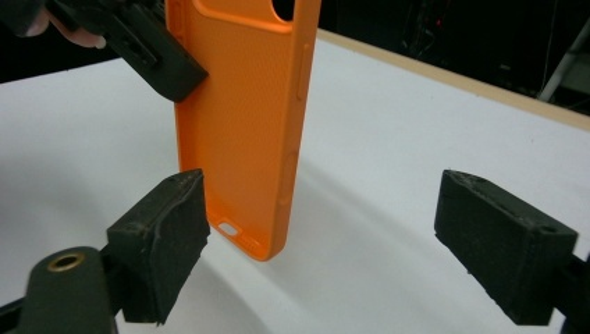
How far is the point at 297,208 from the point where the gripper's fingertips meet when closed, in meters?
0.12

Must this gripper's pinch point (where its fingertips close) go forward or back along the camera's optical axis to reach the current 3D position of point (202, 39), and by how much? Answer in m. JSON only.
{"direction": "forward", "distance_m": 0.025}

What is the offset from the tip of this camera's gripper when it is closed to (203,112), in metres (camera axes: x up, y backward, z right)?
(0.034, -0.040, -0.054)

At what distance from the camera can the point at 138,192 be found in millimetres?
241

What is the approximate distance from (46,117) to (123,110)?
7.7 cm

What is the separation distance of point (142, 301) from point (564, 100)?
1.89m

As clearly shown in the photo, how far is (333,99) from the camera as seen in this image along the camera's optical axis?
1.199 feet

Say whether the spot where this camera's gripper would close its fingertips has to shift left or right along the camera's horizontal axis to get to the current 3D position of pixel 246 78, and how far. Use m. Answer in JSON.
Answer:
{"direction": "left", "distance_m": 0.029}

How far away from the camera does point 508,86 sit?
5.363 feet

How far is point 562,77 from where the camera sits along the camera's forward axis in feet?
4.24

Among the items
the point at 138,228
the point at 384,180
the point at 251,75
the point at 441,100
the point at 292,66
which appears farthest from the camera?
the point at 441,100

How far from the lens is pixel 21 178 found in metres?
0.25

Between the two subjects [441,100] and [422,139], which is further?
[441,100]

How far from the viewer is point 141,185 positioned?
24.6 centimetres

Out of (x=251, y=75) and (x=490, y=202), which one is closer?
(x=490, y=202)

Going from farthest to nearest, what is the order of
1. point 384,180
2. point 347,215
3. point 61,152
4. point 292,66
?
point 61,152
point 384,180
point 347,215
point 292,66

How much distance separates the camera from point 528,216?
68 mm

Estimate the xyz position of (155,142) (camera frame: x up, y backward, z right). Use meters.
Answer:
(0.023, -0.292, -0.135)

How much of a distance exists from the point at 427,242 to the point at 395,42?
1.63 m

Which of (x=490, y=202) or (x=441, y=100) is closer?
(x=490, y=202)

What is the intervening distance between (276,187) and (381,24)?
166.3cm

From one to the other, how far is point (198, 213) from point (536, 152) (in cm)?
33.2

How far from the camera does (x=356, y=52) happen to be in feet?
1.75

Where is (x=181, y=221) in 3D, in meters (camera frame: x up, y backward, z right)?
(-0.014, -0.076, -0.028)

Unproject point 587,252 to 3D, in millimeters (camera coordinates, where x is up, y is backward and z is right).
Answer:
(-58, -203, 198)

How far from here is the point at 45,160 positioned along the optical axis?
0.880 ft

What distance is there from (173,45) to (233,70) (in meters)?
0.03
